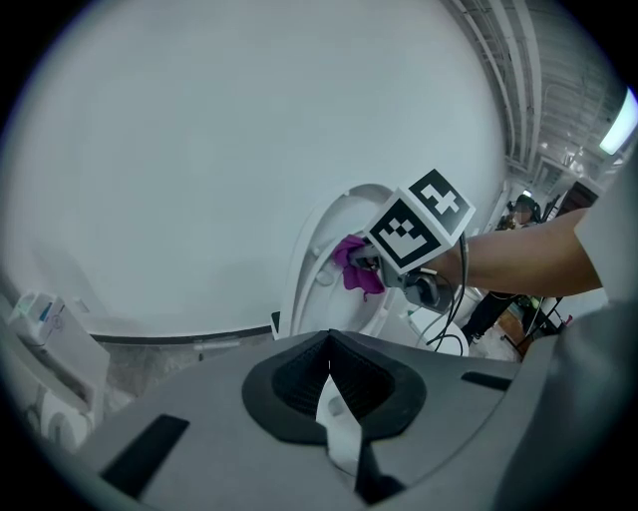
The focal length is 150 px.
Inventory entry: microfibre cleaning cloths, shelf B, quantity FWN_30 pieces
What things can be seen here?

A grey and black gripper, a marker cube, a purple cloth, a curved white object, a person's arm, cables, a pale wall and a ceiling light.

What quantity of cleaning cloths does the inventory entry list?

FWN_30 pieces

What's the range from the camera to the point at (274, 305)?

0.835 metres or so.

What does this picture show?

It shows a person's arm working a handheld device with a marker cube to hold a purple cloth against a curved white object, seen from above another gripper.

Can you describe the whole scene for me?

A wide fisheye view looks over a grey gripper toward a plain pale wall. To the right, an arm reaches in with a second device that carries a cube of black and white markers, and a purple cloth is held against a curved white object. Behind the arm there is a room with exposed ceiling pipes, a bright light and some clutter.

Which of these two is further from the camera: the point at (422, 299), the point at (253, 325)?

The point at (253, 325) is the farther one.

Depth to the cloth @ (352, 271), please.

I'd estimate 0.276 metres.

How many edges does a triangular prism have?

Nine edges

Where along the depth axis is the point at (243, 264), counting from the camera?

About 0.622 metres from the camera.

